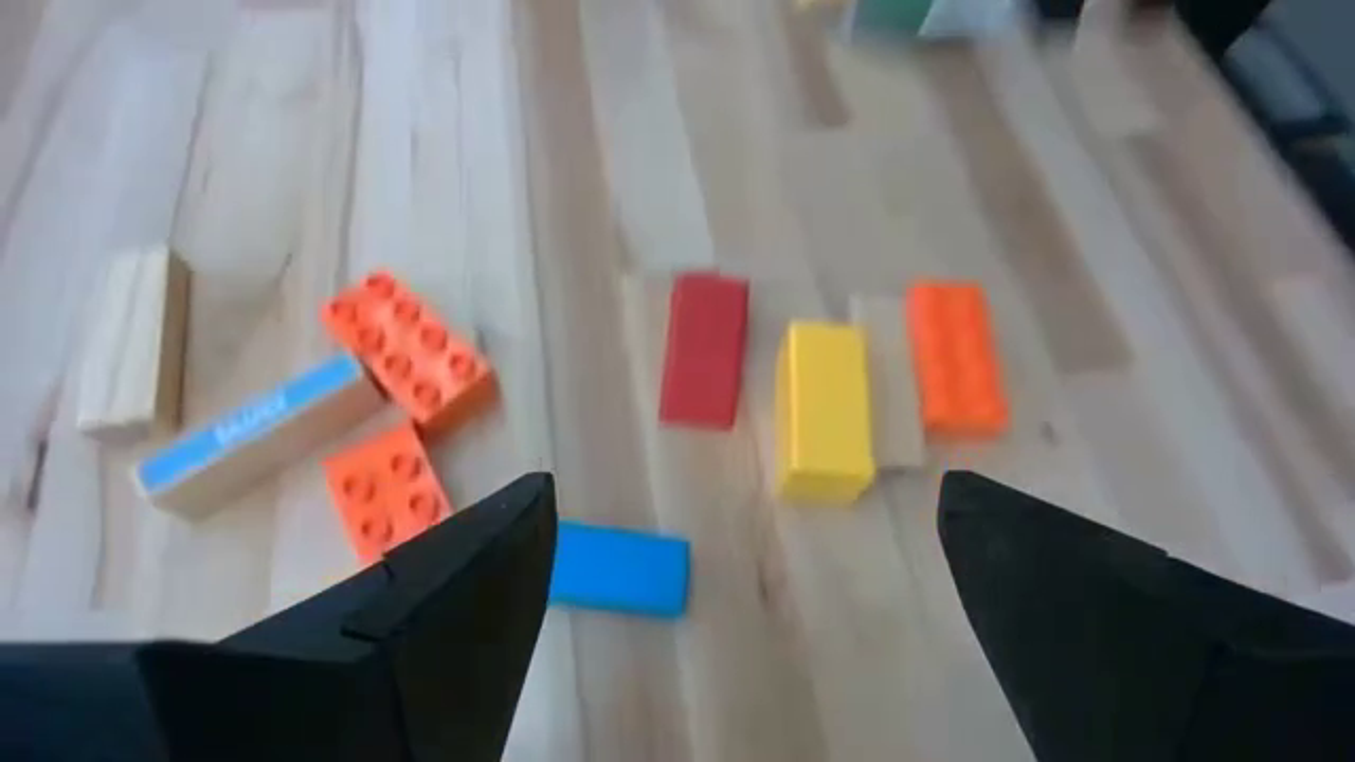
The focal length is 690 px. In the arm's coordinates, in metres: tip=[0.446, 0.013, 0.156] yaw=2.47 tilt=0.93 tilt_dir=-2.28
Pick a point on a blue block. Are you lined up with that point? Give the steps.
Blue block: at (621, 570)
Going straight down, the gripper lands at: (700, 675)
Error right in the image: about -0.027 m
Error up in the image: about 0.029 m
Image right, in the arm's axes = (cos(yaw), sin(yaw)) = (cos(2.47), sin(2.47)) = (-0.783, 0.622)
Image up, in the arm's axes = (-sin(yaw), cos(yaw)) = (-0.622, -0.783)
Move = error right * image right + error up * image up = -0.027 * (-0.783, 0.622) + 0.029 * (-0.622, -0.783) = (0.003, -0.040) m
Goal = tip + move = (0.446, 0.013) + (0.003, -0.040) = (0.449, -0.027) m
Length of the move = sqrt(0.003^2 + (-0.040)^2) = 0.040 m
Lined up (within 0.02 m)? 0.040 >= 0.02, so no
